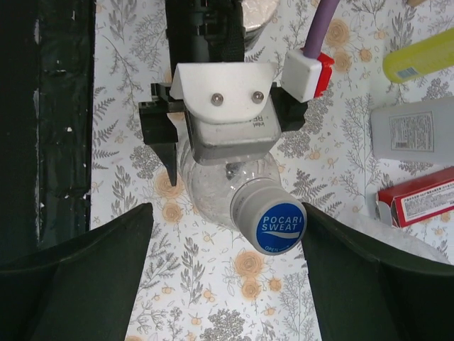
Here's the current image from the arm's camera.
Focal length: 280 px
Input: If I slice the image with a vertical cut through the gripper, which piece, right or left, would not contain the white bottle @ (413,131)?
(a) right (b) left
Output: b
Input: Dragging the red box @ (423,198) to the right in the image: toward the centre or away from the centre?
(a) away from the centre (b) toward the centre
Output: a
